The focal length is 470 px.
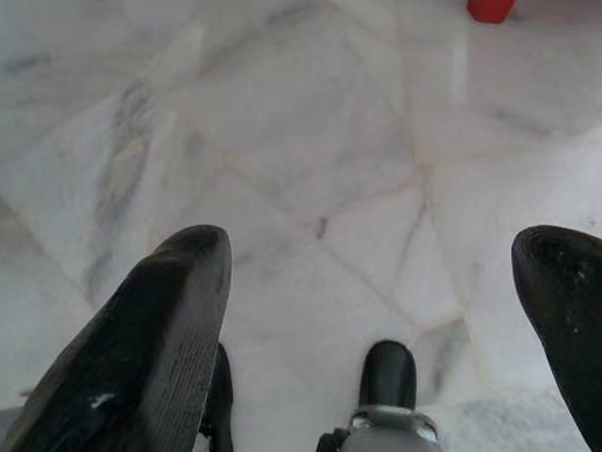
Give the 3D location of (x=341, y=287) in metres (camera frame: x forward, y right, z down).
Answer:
(0.696, 0.059, 0.090)

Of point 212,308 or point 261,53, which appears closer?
point 212,308

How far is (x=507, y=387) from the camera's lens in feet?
2.04

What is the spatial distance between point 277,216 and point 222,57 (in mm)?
307

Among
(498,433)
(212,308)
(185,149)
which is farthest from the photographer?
(185,149)

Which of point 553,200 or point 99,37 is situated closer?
point 553,200

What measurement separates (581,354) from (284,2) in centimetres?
85.3

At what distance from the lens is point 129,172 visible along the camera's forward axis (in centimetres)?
80.1

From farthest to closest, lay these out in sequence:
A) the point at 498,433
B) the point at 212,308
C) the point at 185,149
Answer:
the point at 185,149 → the point at 498,433 → the point at 212,308

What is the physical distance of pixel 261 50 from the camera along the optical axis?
31.64 inches

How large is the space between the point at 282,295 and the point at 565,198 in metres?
0.43

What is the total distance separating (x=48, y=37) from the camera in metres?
0.90

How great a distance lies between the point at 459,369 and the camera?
2.098 feet

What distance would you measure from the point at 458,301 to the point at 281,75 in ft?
1.49

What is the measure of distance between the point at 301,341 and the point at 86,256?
0.39 metres

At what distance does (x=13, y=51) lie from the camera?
0.91m

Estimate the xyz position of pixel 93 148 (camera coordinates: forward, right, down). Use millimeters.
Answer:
(830, -367, -137)

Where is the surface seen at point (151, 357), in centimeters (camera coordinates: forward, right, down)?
(6.0, -1.9, 1.7)

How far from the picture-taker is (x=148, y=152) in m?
0.80

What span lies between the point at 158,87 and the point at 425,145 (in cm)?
47.1

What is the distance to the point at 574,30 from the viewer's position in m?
0.73

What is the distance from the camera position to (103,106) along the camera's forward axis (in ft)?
2.77

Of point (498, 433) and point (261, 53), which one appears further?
point (261, 53)
